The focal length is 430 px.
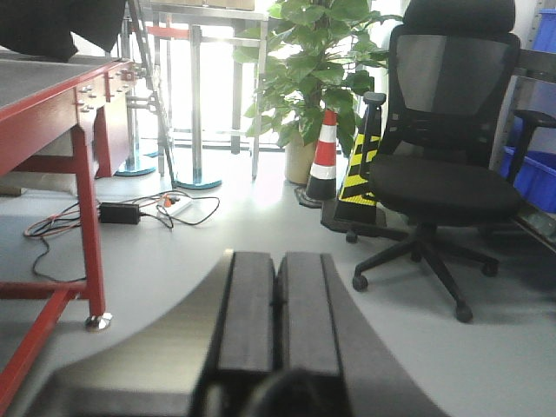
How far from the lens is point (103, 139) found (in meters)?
1.34

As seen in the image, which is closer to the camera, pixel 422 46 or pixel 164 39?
pixel 422 46

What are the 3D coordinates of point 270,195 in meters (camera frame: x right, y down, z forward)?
(0.011, 0.053, 2.395)

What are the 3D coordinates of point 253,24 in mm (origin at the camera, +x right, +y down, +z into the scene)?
(-93, -969, 2569)

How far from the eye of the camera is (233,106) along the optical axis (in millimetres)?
2966

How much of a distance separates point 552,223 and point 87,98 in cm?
154.8

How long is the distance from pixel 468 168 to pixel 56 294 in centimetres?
150.8

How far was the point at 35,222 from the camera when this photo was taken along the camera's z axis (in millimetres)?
1967

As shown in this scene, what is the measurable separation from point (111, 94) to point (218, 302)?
1.35 m

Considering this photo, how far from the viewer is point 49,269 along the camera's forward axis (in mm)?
1639

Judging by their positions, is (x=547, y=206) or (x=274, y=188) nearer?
(x=547, y=206)

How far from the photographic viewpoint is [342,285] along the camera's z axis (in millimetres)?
112

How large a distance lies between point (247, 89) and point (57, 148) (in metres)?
1.91

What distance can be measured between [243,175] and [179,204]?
0.60 m

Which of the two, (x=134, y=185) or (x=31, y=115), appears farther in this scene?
(x=134, y=185)

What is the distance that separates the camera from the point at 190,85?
7.538 ft

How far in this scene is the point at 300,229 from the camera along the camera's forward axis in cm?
205.0

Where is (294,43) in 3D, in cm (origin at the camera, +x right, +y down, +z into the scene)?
(12.9, -72.8, 218.5)

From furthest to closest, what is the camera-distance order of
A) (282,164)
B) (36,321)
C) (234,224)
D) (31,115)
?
(282,164) → (234,224) → (36,321) → (31,115)

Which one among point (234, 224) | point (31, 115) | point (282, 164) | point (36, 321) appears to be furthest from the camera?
point (282, 164)

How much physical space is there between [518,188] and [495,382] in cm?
79.3

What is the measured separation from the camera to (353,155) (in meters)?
2.00

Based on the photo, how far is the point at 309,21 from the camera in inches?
80.63
